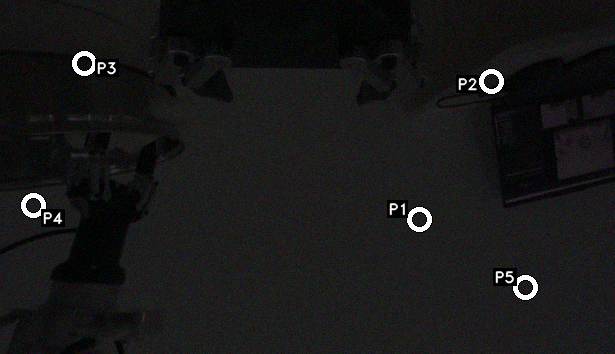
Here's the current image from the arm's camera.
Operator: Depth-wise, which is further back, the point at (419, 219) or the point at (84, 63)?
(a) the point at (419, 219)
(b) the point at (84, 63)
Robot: a
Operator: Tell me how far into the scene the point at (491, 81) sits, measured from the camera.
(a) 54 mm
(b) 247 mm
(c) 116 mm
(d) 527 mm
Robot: d
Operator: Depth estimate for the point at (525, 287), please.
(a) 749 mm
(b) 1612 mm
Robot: a
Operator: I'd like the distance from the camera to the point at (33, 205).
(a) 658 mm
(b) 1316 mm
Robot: a
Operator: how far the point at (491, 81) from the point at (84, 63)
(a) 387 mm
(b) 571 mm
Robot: b
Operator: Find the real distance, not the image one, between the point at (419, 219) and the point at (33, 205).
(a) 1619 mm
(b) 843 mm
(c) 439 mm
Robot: b
